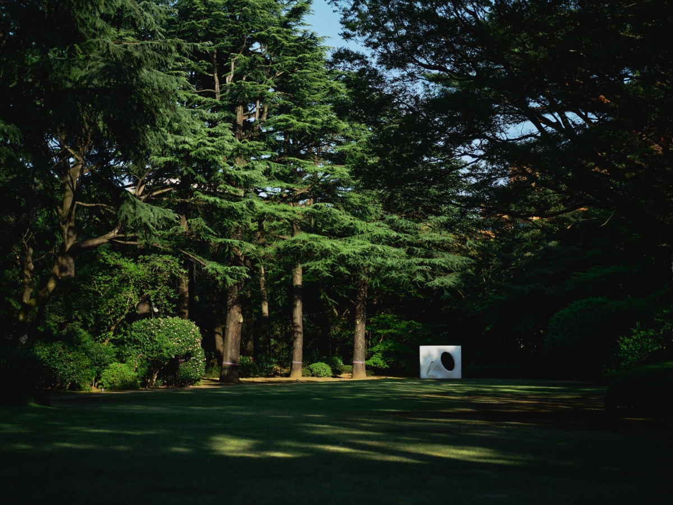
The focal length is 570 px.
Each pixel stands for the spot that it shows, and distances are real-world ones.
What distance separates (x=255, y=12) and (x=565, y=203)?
1766 centimetres

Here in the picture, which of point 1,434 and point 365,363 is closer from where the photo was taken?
point 1,434

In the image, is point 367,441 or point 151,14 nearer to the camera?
point 367,441

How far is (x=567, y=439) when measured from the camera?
6773 mm

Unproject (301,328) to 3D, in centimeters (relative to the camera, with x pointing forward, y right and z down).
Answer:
(2850, -175, 380)

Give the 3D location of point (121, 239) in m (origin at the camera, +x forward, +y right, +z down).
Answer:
(19.34, -7.30, -0.45)

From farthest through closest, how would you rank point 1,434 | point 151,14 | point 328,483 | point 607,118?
point 151,14, point 607,118, point 1,434, point 328,483

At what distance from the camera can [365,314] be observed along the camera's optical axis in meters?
29.9

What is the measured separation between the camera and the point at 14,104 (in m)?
12.5

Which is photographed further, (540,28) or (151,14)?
(151,14)

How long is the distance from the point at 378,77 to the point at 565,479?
9302 millimetres

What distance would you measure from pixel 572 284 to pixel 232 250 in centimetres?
1437

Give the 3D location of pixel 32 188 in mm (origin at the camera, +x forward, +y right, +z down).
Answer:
(14234, -7595, -1589)

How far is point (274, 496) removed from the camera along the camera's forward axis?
154 inches

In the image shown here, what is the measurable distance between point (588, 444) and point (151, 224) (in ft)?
49.2

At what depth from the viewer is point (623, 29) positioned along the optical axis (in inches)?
363

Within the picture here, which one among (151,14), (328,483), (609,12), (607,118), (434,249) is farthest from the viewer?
(434,249)

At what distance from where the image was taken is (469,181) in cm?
1259

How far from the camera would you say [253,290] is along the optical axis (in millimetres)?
33750

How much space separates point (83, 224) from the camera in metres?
18.6

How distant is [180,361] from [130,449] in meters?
14.5

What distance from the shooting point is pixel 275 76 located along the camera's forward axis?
25.7 metres

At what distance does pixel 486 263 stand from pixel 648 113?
2216cm
